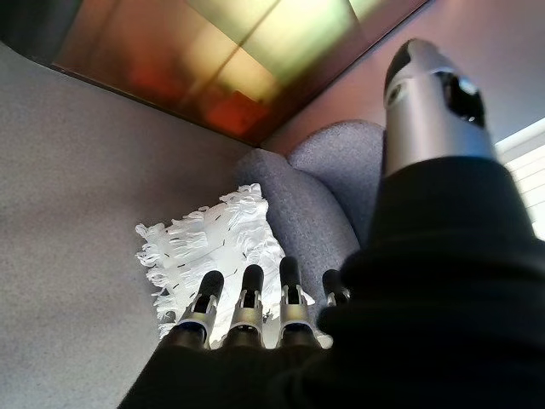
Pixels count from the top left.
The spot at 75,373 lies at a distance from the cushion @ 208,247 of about thirty-eight centimetres.
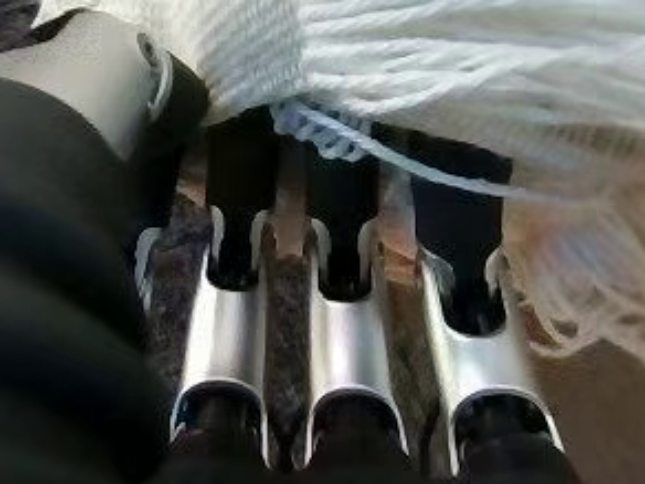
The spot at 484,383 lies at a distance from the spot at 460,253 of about two centimetres.
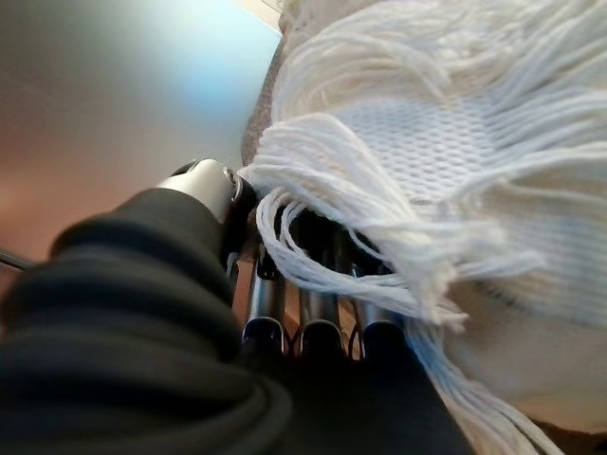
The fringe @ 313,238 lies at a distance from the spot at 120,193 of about sixty-seven centimetres.
